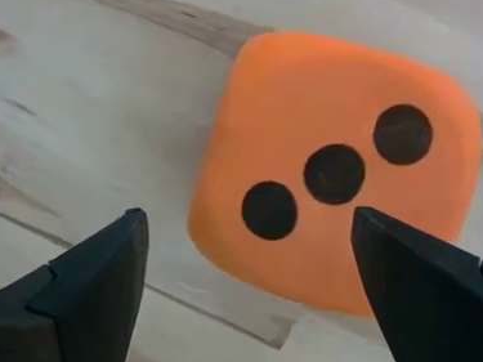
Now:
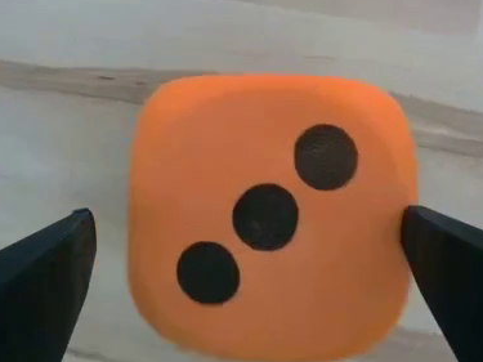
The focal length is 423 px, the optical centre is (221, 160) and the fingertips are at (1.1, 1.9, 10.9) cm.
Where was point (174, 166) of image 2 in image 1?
[267, 107]
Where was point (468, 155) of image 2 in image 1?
out of view
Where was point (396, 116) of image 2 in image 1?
[473, 116]
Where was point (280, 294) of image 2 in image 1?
[325, 242]
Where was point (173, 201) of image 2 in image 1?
[259, 138]
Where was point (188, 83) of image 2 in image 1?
[291, 37]
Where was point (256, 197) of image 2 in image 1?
[331, 155]
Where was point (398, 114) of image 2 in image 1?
[475, 115]
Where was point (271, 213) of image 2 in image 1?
[340, 172]
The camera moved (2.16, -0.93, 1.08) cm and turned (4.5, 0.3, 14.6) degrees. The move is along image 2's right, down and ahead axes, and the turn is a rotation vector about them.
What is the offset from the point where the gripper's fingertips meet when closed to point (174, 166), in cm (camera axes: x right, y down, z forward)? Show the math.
Match in image 1: (267, 107)
Lens distortion: small
Without the rotation = (267, 107) rotated by (-4.5, -0.3, -14.6) degrees = (254, 131)
Parallax in x = 254 - 174 = 80 px
Pixels from centre = 254 - 221 = 33 px
Depth = (focal length * move right - pixels from centre * move ahead) / parallax = (423 * 2.16 - 33 * 1.08) / 80 = (913.68 - 35.64) / 80 = 878.04 / 80 = 11.0 cm
Right of the camera = (x - centre x) * depth / focal length = (174 - 221) * 11.0 / 423 = -1.2 cm
Down from the camera = (y - centre y) * depth / focal length = (166 - 160) * 11.0 / 423 = 0.2 cm
From the fingertips = (right, down, depth) - fingertips = (-1.2, 0.2, 11.0) - (1.1, 1.9, 10.9) = (-2.3, -1.7, 0.1) cm
Between the fingers? maybe
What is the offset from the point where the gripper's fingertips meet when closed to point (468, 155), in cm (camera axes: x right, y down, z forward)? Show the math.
Match in image 1: out of view, so can't triangulate
Depth by eye: about 18.5 cm
Right of the camera = (x - centre x) * depth / focal length = (468 - 221) * 18.5 / 423 = 10.8 cm
Down from the camera = (y - centre y) * depth / focal length = (155 - 160) * 18.5 / 423 = -0.2 cm
From the fingertips = (right, down, depth) - fingertips = (10.8, -0.2, 18.5) - (1.1, 1.9, 10.9) = (9.7, -2.1, 7.6) cm
Between the fingers? no
